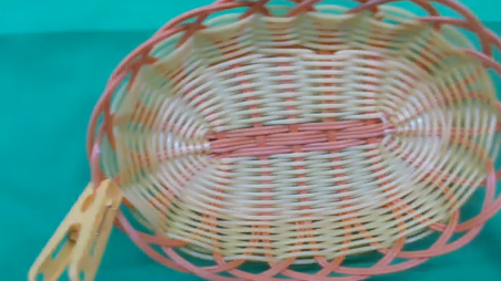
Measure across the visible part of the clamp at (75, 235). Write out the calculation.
Actual span ≈ 2.4 cm
Endpoints: (59, 225), (103, 253)
Span in the image = sqrt((103 - 59)^2 + (253 - 225)^2) = 52 px
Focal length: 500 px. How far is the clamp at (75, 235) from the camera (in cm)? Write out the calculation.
Depth = focal length * actual span / span in the image = 500 * 2.4 / 52 = 23.1 cm
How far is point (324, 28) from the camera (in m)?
0.26
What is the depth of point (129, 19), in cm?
28.0
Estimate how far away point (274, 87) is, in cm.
27.8
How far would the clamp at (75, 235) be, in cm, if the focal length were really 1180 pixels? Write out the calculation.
Depth = focal length * actual span / span in the image = 1180 * 2.4 / 52 = 54.5 cm
